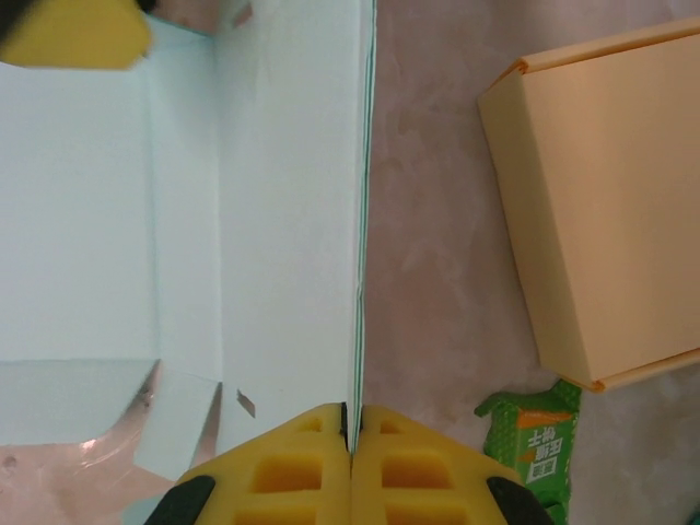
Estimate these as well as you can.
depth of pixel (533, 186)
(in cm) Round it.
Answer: Looks like 19cm.
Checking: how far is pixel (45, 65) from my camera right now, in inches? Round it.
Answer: Depth: 5in.
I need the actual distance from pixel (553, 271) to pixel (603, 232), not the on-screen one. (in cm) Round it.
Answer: I get 3cm.
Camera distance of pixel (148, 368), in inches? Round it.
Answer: Looks like 8in.
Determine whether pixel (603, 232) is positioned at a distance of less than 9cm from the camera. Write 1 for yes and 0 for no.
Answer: 0
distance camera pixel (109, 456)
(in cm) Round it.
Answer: Maybe 21cm.
